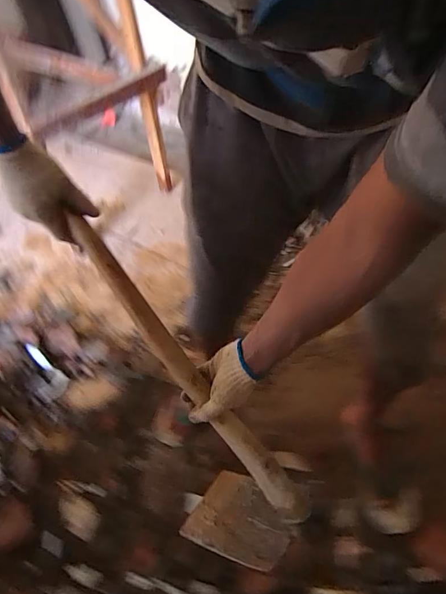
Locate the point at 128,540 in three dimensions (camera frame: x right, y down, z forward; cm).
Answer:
(-23.4, 60.5, 94.6)

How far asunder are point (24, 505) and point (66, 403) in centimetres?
29.3

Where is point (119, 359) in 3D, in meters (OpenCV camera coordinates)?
(-0.335, 0.204, 1.266)

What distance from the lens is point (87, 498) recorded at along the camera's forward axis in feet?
3.240

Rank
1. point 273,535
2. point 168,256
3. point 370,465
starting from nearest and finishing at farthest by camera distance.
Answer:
point 273,535 < point 370,465 < point 168,256

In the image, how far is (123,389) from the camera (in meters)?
1.211

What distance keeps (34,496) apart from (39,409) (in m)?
0.253

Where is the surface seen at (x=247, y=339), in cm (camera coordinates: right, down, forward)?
(3.3, 6.0, 55.0)

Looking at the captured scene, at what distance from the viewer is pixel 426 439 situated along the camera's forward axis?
1018 mm

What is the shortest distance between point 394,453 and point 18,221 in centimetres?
181.5

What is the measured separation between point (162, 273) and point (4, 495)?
0.921 m

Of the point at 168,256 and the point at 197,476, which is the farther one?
the point at 168,256

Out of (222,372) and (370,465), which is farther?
(370,465)

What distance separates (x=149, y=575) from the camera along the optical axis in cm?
84.0

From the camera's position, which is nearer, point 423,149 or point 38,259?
point 423,149

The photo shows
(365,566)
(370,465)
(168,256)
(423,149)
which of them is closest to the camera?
(423,149)

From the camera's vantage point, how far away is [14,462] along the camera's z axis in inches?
40.34

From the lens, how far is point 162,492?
96.6 centimetres

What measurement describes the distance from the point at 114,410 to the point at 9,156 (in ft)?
2.688

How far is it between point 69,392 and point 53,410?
0.069 metres

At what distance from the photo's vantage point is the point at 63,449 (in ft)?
3.528

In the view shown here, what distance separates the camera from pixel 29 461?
1.036 metres

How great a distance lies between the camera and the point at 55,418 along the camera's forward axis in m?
1.137
